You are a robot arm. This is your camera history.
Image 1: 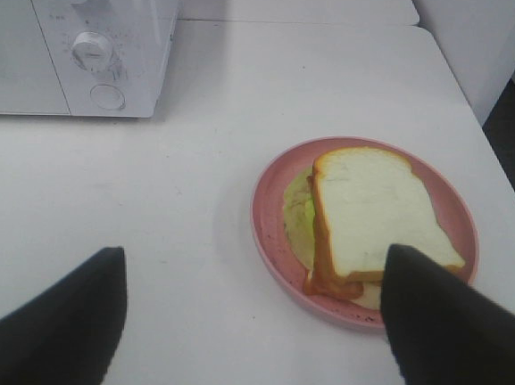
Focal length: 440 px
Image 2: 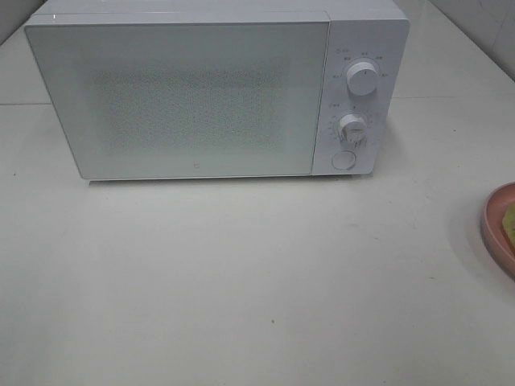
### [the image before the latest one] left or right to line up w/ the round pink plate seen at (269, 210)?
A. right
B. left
A.

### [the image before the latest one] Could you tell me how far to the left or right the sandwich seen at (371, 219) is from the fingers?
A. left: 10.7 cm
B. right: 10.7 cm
B.

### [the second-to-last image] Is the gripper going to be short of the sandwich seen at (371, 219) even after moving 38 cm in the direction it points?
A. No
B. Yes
A.

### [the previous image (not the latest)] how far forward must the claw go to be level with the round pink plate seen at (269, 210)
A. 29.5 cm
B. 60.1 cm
A.

